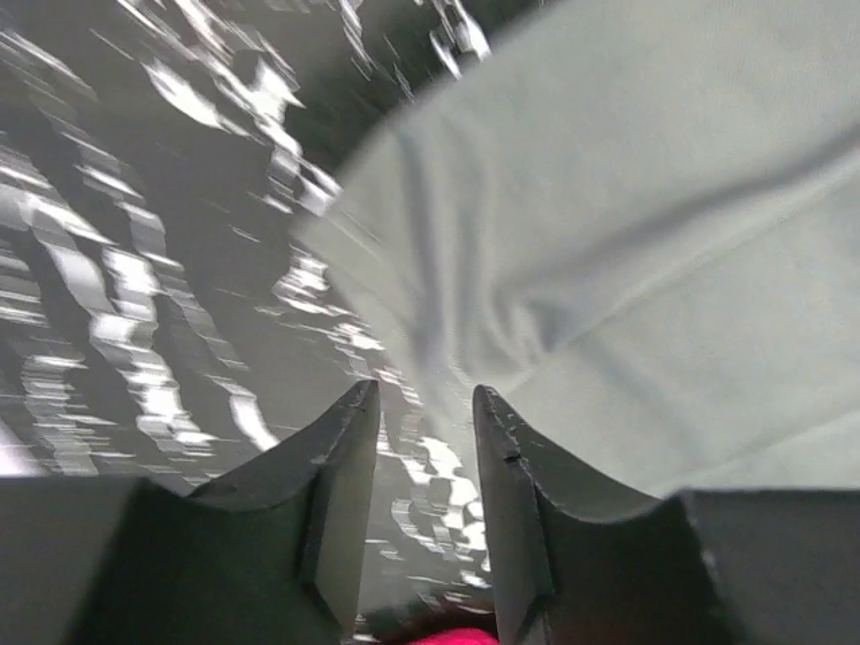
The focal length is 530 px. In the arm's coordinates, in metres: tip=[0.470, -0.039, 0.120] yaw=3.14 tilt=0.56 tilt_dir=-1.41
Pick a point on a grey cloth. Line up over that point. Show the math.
Grey cloth: pixel (644, 202)
Spot straight below the gripper: (450, 299)
Offset right in the picture ~ 0.083 m
Offset up in the picture ~ 0.047 m
Picture right, in the arm's axes = (cos(yaw), sin(yaw)) = (cos(3.14), sin(3.14)) = (-1.000, 0.002)
Picture up, in the arm's axes = (-sin(yaw), cos(yaw)) = (-0.002, -1.000)
Move = offset right * picture right + offset up * picture up = 0.083 * (-1.000, 0.002) + 0.047 * (-0.002, -1.000) = (-0.083, -0.047) m
Goal = tip + move = (0.470, -0.039) + (-0.083, -0.047) = (0.387, -0.086) m
Length of the move = sqrt((-0.083)**2 + (-0.047)**2) = 0.095 m
Lined up already (within 0.02 m)? 0.095 >= 0.02, so no
